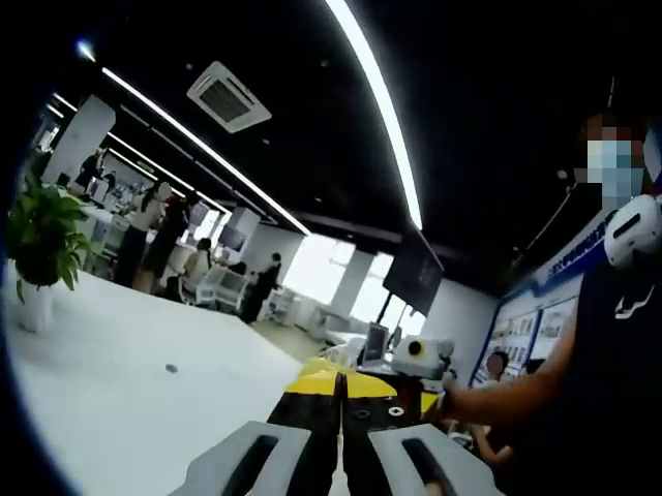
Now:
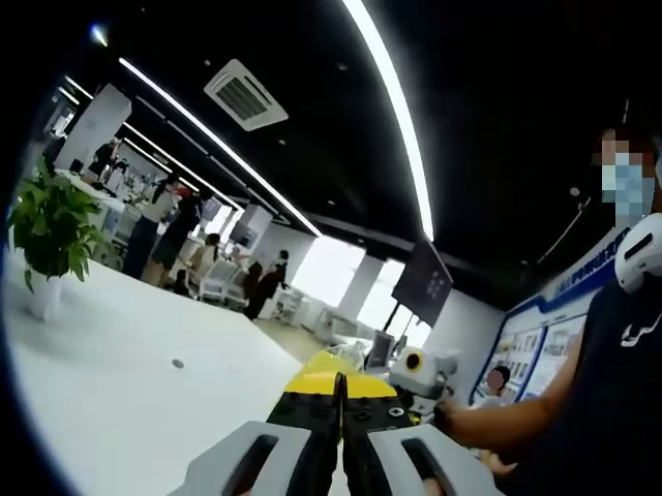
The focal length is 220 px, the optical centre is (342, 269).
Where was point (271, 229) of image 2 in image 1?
[259, 231]
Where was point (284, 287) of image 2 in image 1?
[276, 288]
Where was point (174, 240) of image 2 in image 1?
[163, 247]
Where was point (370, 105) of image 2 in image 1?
[352, 100]
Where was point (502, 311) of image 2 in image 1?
[495, 298]
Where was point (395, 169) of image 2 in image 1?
[380, 163]
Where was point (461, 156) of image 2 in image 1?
[446, 146]
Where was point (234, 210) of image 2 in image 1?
[221, 213]
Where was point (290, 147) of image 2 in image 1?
[274, 146]
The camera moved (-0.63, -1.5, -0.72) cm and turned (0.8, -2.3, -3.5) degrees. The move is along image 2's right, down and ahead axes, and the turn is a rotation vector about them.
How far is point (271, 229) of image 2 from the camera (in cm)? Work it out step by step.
Same point in image 1: (259, 231)
Lens distortion: small
With the camera's turn undone = (259, 231) rotated by (-0.8, 2.3, 3.5) degrees = (271, 230)
Disparity in y = 230 − 229 = 1 px, too small to triangulate
Estimated depth ≈ 688.5 cm
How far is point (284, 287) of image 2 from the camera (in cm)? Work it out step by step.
Same point in image 1: (276, 288)
Lens distortion: small
With the camera's turn undone = (276, 288) rotated by (-0.8, 2.3, 3.5) degrees = (284, 287)
Disparity in x = 284 − 284 = 0 px, too small to triangulate
Estimated depth ≈ 491.7 cm
